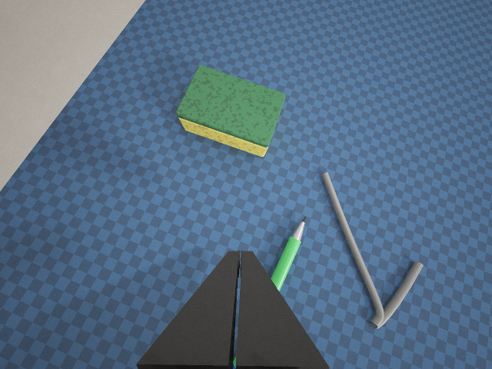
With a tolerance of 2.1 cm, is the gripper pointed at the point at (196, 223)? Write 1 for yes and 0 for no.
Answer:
0
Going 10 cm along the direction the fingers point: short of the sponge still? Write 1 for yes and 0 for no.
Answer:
0
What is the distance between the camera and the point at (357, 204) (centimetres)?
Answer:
18.1 cm
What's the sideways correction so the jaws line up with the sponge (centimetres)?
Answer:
Left by 1.1 cm
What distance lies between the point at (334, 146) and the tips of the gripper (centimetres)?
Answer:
15.4 cm
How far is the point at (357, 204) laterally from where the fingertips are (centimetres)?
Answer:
Right by 11.8 cm
